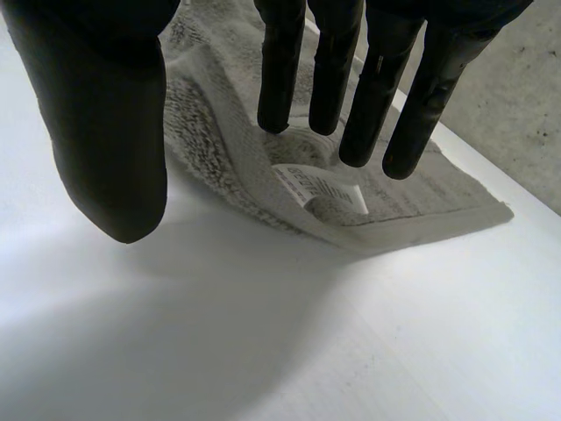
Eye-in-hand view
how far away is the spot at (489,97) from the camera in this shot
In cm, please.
56.7cm from the camera.
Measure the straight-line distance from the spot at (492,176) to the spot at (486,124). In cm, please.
The distance is about 10.7cm.
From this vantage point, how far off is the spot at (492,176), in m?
Close to 0.528m.
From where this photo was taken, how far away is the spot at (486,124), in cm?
Somewhere near 57.7cm.
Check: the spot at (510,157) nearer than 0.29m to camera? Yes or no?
No.
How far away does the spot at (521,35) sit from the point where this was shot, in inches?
Somewhere near 20.7in.
